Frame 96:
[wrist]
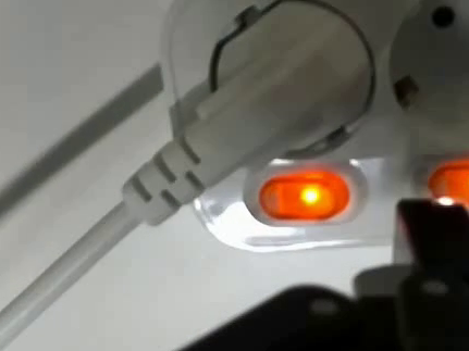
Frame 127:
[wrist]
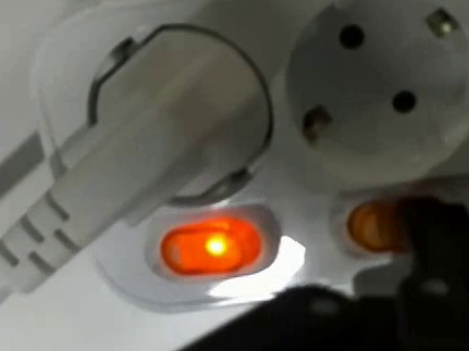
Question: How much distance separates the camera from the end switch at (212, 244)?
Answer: 178 mm

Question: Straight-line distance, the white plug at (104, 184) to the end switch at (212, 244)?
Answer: 35 mm

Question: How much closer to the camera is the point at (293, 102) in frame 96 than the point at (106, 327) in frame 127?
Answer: 59 mm

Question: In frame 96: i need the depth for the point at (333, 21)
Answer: 179 mm

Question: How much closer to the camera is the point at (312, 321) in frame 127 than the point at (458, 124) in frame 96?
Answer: 78 mm

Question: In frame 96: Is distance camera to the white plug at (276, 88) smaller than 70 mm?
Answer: no

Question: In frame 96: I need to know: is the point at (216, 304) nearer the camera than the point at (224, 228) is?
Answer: no

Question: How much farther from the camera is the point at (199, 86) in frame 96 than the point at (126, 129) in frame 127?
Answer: 41 mm

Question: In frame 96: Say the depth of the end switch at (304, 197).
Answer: 201 mm

